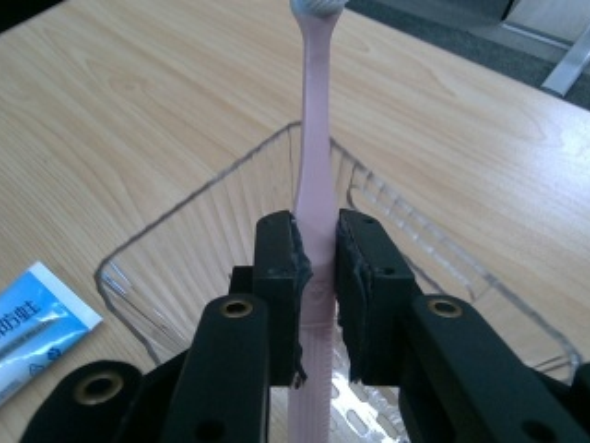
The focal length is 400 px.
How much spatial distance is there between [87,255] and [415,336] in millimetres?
232

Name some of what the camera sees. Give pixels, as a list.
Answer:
- clear plastic box (194, 229)
- pink plastic toothbrush (314, 139)

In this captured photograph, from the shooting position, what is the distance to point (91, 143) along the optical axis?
29.8 cm

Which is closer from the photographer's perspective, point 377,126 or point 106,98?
point 377,126

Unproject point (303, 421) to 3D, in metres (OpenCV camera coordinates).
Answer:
(0.002, 0.052, 0.104)

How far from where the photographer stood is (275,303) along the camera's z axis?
77mm

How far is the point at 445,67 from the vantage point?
1.095 ft

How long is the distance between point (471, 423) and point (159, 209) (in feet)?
0.80

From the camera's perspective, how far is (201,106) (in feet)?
1.04

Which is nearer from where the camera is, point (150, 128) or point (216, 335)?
point (216, 335)

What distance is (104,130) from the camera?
0.999 ft

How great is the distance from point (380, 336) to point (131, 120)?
29.1 cm

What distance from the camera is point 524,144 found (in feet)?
0.94

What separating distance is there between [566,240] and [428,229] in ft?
0.58

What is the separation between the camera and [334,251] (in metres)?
0.10

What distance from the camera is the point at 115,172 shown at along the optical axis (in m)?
0.28

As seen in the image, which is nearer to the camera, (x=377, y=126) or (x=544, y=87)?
(x=377, y=126)

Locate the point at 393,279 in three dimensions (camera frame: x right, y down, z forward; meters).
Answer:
(0.019, 0.011, 0.077)
